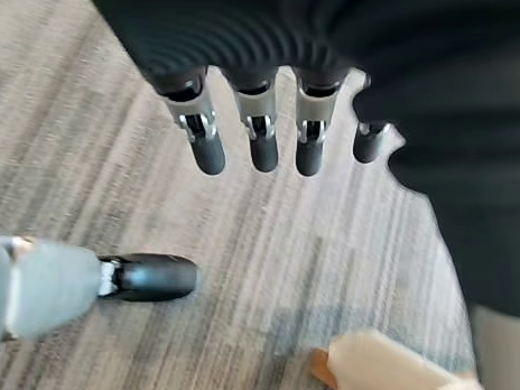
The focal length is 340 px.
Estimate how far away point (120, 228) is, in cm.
50.5
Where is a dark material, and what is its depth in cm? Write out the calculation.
Pixel: (146, 277)
Edges: (113, 277), (200, 277)
Apparent size = 200 - 113 = 87 px
Real size ~ 12.4 cm
Distance from the camera = focal length * real size / apparent size = 340 * 12.4 / 87 = 48.5 cm
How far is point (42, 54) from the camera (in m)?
0.499
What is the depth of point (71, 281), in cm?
31.9
